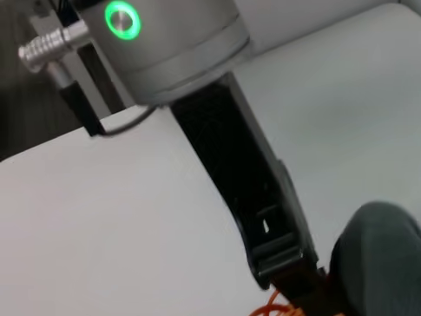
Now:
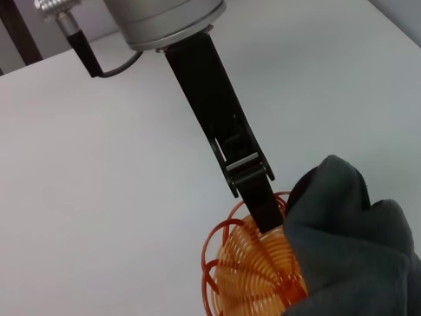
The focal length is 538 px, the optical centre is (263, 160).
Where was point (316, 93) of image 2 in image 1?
[393, 148]
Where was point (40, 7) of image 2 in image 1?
[24, 56]
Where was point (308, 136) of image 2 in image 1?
[383, 198]
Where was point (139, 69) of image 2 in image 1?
hidden
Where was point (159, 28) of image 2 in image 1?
[160, 79]
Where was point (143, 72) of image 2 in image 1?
hidden
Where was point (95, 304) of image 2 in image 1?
out of view
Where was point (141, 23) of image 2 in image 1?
[138, 74]
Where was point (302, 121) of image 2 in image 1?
[376, 180]
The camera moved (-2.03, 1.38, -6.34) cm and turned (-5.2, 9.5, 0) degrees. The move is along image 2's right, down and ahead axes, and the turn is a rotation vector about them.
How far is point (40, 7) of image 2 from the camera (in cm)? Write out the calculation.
Same point in image 1: (24, 56)
Lens distortion: small
Without the rotation = (24, 56) rotated by (5.2, -9.5, 0) degrees = (-100, -9)
Parallax in x = -100 − 40 = -140 px
Pixels from centre = -100 − 263 = -363 px
Depth = (focal length × move right − pixels from centre × move ahead) ÷ parallax = (538 × (-2.03) − (-363) × (-6.34)) ÷ (-140) = (-1092.14 − 2301.42) ÷ (-140) = -3393.56 ÷ (-140) = 24.2 cm
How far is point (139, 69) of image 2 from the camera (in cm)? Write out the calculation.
Same point in image 1: hidden, so can't triangulate
Depth ≈ 61.5 cm
